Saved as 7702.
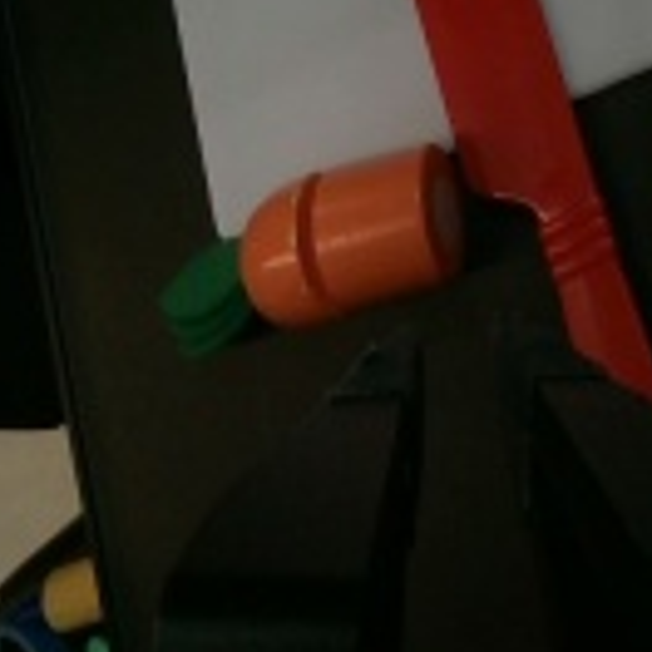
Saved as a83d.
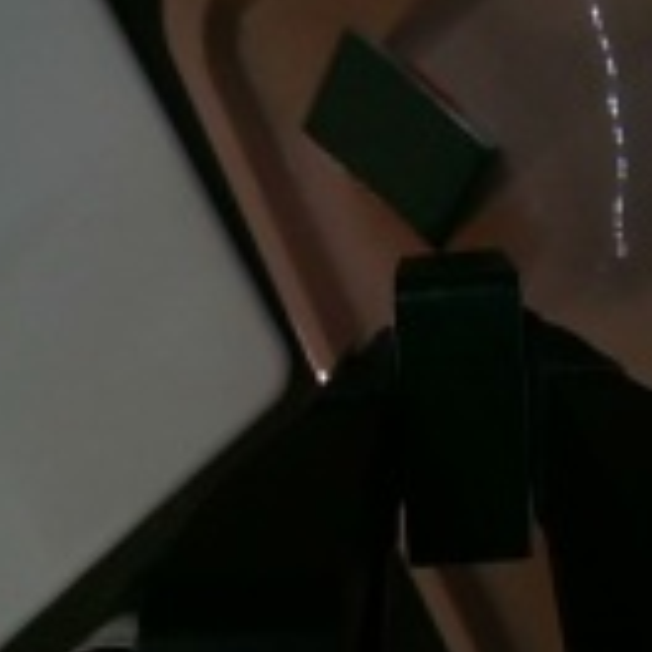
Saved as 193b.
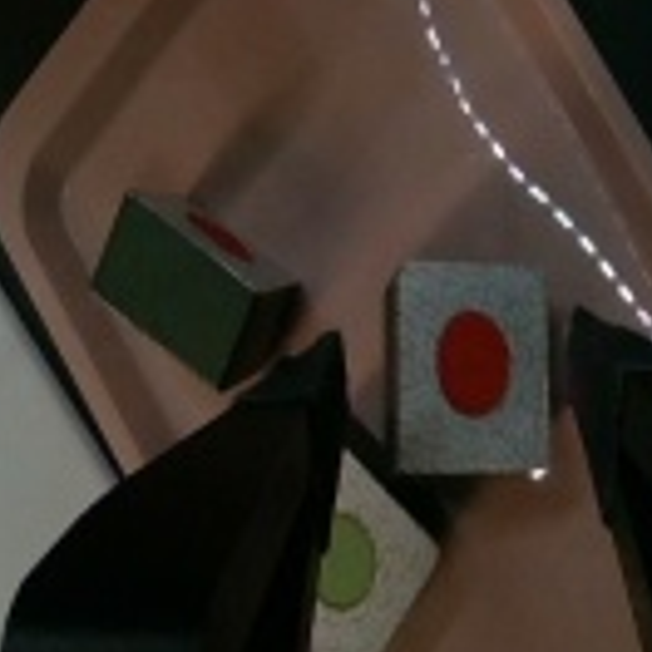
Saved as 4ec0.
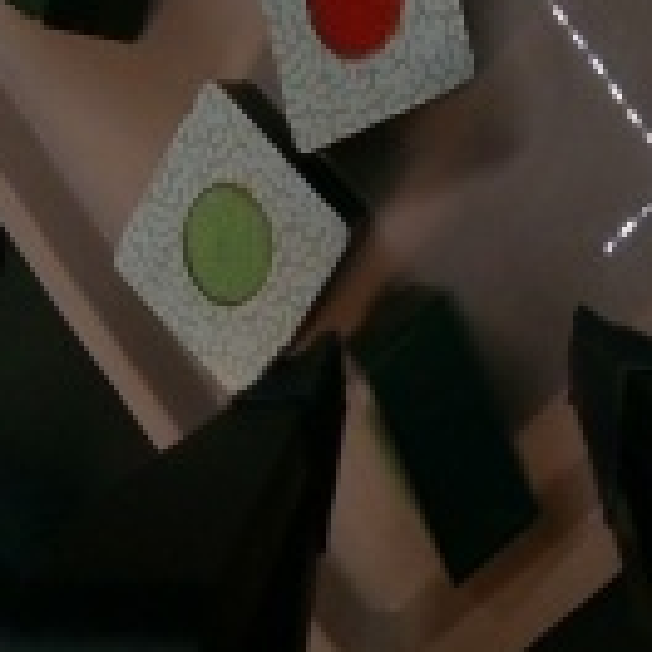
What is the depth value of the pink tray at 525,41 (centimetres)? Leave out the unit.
15.9
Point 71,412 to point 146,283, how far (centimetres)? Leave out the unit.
4.6
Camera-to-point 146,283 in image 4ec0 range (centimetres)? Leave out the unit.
15.8
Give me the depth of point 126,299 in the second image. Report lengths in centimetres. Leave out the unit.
21.7
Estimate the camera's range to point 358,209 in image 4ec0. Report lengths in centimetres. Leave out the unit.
16.4
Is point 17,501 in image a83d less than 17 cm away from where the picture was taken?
no
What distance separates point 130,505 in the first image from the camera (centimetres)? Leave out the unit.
35.2
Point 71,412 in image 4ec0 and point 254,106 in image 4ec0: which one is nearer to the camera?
point 254,106 in image 4ec0
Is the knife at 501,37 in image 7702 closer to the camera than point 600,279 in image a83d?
no
